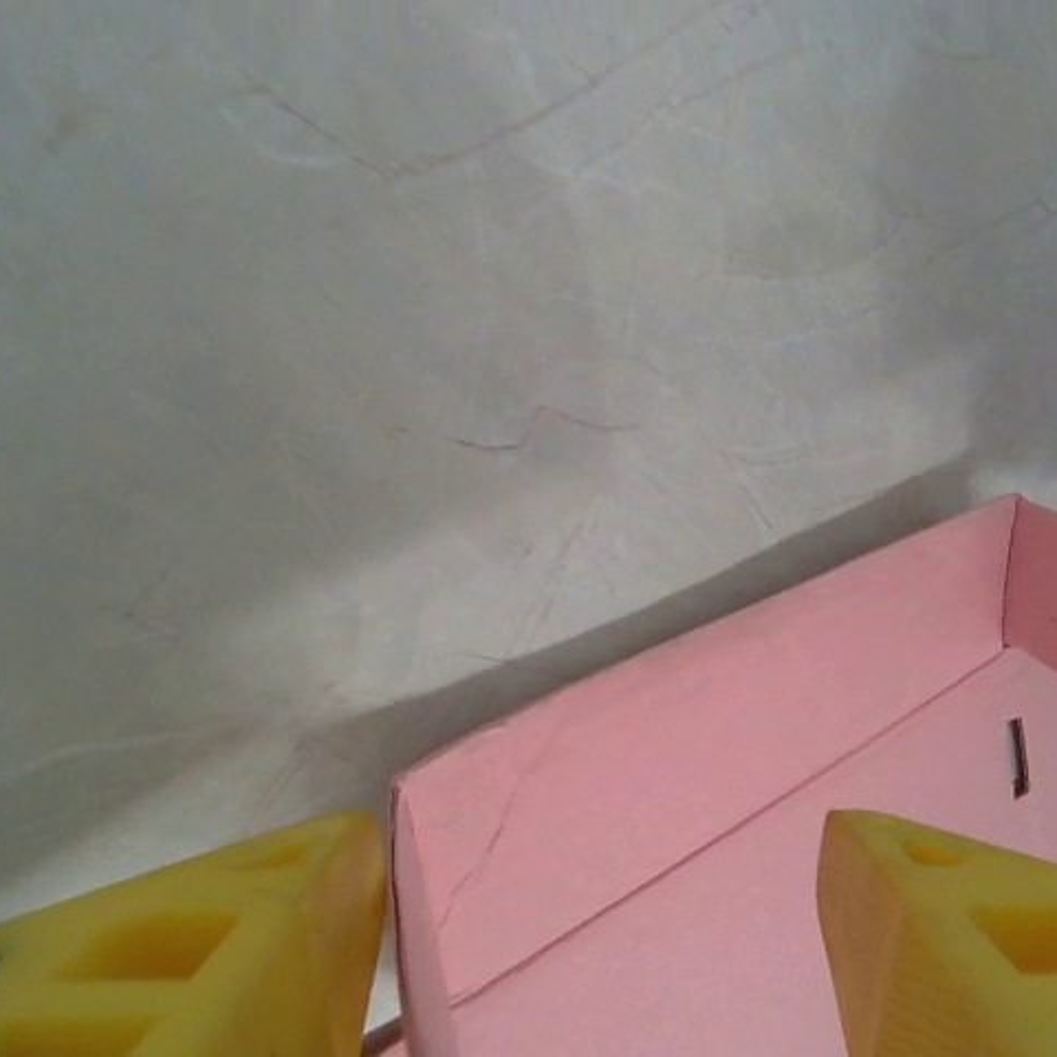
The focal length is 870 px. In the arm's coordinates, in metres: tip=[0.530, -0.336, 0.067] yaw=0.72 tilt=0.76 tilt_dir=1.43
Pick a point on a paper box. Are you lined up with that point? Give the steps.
Paper box: pixel (981, 681)
Spot straight below the gripper: (459, 787)
Error right in the image: about 0.132 m
Error up in the image: about 0.001 m
Image right, in the arm's axes = (cos(yaw), sin(yaw)) = (cos(0.72), sin(0.72)) = (0.752, 0.659)
Image up, in the arm's axes = (-sin(yaw), cos(yaw)) = (-0.659, 0.752)
Move = error right * image right + error up * image up = 0.132 * (0.752, 0.659) + 0.001 * (-0.659, 0.752) = (0.099, 0.088) m
Target = tip + move = (0.530, -0.336) + (0.099, 0.088) = (0.629, -0.248) m
Length of the move = sqrt(0.099^2 + 0.088^2) = 0.132 m
Lined up (within 0.02 m)? 0.132 >= 0.02, so no
